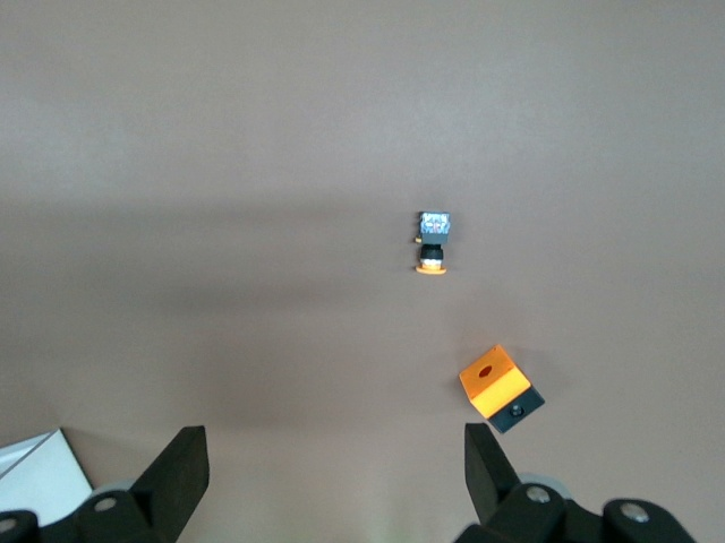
Determine whether the surface at 76,303 is located at a distance greater than 93 cm from the camera.
(A) Yes (B) No
B
From where this photo was taken, how far away is the surface at 465,279?
(A) 58.4 cm (B) 39.8 cm
A
Which is further off, the surface at 36,166 or the surface at 480,428?
(A) the surface at 36,166 (B) the surface at 480,428
A
Camera distance of the surface at 309,502?
(A) 67.4 cm (B) 45.5 cm (C) 30.7 cm (D) 20.7 cm
A
From the camera, how far is the surface at 289,470?
(A) 116.1 cm (B) 37.5 cm (C) 66.0 cm
C
What's the distance to the surface at 184,416 from the camera position?
(A) 63.8 cm (B) 16.0 cm (C) 31.9 cm
A
Measure the straight-line distance from the surface at 309,502 to the surface at 289,470.
(A) 6.6 cm (B) 11.6 cm (C) 20.2 cm (D) 35.3 cm
A
